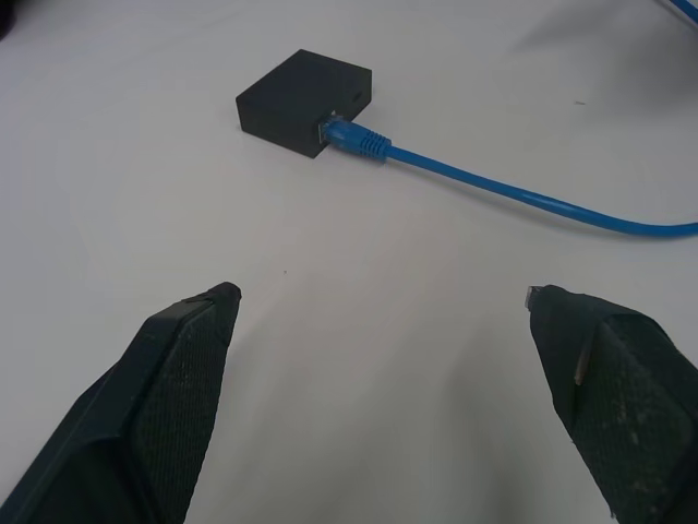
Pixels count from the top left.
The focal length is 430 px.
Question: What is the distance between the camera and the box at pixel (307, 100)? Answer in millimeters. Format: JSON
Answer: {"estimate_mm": 202}

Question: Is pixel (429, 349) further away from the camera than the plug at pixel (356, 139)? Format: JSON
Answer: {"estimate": false}

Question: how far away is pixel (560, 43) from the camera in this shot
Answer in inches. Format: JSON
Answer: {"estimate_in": 10}

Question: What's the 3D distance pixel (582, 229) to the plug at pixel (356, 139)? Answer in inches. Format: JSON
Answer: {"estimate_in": 4}

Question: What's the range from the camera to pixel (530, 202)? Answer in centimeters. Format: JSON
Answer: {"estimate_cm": 17}

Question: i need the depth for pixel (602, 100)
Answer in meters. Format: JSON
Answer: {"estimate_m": 0.23}

